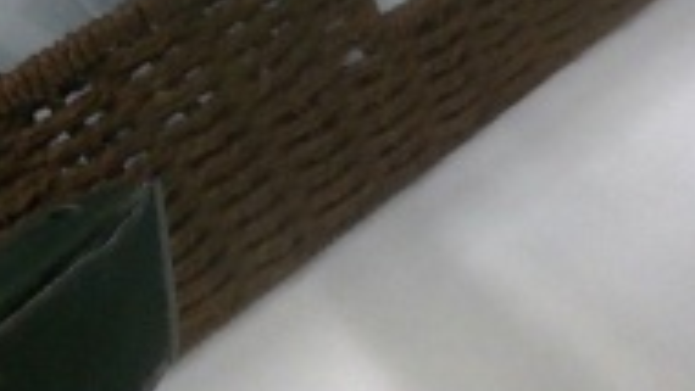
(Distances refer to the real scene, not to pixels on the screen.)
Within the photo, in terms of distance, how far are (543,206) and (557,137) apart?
31mm

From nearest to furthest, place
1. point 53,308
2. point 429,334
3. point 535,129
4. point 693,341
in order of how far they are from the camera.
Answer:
point 53,308 → point 693,341 → point 429,334 → point 535,129

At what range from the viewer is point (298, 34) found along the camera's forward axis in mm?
230

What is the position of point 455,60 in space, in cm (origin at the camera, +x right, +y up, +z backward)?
(3.7, 4.6, -26.7)

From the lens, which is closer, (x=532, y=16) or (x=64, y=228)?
(x=64, y=228)

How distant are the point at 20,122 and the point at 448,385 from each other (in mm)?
139

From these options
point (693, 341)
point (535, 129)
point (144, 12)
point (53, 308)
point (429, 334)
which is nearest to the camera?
point (53, 308)

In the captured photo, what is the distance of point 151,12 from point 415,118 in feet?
0.331

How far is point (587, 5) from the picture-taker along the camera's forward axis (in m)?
0.285

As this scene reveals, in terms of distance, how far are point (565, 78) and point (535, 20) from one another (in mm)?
34

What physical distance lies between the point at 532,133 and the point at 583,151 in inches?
0.85

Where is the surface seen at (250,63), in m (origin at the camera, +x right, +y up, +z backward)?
(-0.026, 0.037, -0.227)

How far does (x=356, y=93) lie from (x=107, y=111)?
7.5 cm

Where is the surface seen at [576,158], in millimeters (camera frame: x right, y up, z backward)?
(82, 13, -277)

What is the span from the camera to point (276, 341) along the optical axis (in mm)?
276

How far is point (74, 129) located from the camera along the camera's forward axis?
21.4 cm

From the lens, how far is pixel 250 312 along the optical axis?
0.286 m

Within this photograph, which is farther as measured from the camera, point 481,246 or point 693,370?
point 481,246

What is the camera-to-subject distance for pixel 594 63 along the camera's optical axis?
0.300 meters

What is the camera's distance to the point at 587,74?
29.8 cm

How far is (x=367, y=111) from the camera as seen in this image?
261mm

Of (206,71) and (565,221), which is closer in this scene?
(206,71)

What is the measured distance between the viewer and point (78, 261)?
0.246ft
